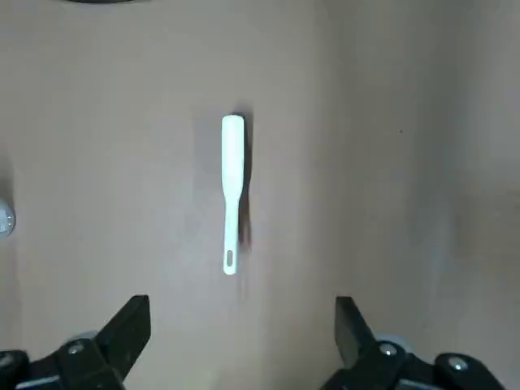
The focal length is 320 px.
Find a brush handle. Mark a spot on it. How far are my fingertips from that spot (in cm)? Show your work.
Where the fingertips would meet: pixel (244, 301), depth ≈ 15.6 cm
Brush handle: pixel (231, 206), depth ≈ 56.4 cm
Ahead = object depth - fingertip depth = 56.4 - 15.6 = 40.8 cm
Right of the fingertips ≈ -4.4 cm
Down from the fingertips ≈ -3.8 cm
Total distance = sqrt(ahead^2 + right^2 + down^2) = sqrt(40.8^2 + (-4.4)^2 + (-3.8)^2) = 41.2 cm
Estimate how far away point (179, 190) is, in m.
0.613
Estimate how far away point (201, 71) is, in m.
0.583
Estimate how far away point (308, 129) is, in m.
0.590
